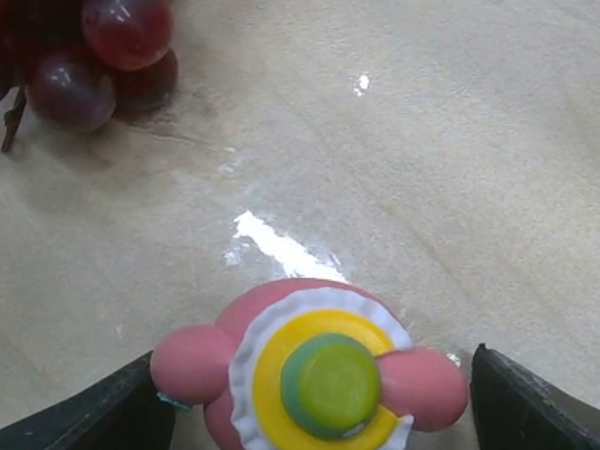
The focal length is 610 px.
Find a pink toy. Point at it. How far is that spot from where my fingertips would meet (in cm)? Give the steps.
Where the fingertips would meet: at (321, 364), depth ≈ 14.9 cm
Pink toy: at (312, 385), depth ≈ 9.4 cm
Ahead = object depth - fingertip depth = 9.4 - 14.9 = -5.5 cm
Right of the fingertips ≈ -0.1 cm
Down from the fingertips ≈ -0.3 cm
Straight-line distance = sqrt(ahead^2 + right^2 + down^2) = sqrt((-5.5)^2 + (-0.1)^2 + (-0.3)^2) = 5.5 cm
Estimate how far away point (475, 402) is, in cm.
14.5
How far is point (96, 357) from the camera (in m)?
0.16
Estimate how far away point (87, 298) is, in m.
0.16
